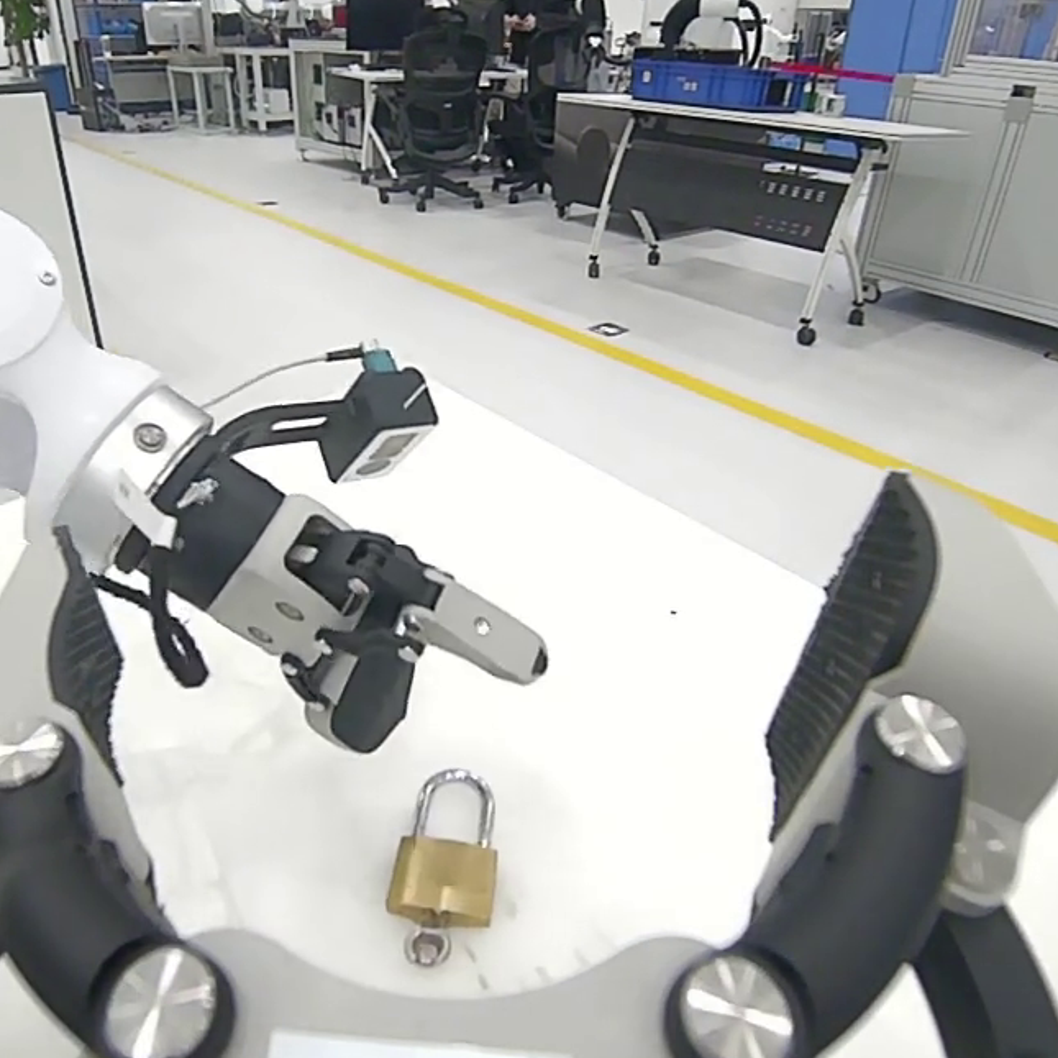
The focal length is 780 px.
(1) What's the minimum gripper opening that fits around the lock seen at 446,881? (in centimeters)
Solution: 4.4 centimeters
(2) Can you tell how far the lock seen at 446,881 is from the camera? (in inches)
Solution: 13.3 inches
